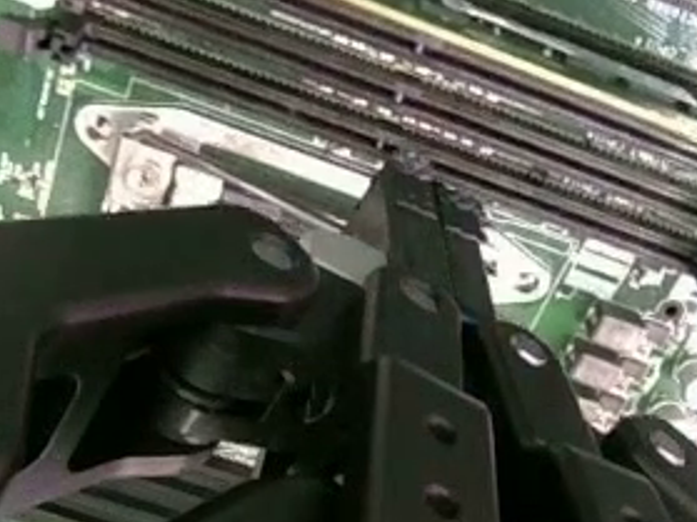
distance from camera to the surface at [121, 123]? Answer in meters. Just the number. 0.199
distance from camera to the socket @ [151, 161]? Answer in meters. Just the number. 0.197
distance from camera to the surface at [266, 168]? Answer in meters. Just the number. 0.200
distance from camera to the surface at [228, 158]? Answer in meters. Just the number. 0.200
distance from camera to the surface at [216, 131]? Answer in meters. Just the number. 0.198
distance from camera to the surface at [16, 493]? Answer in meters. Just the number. 0.090
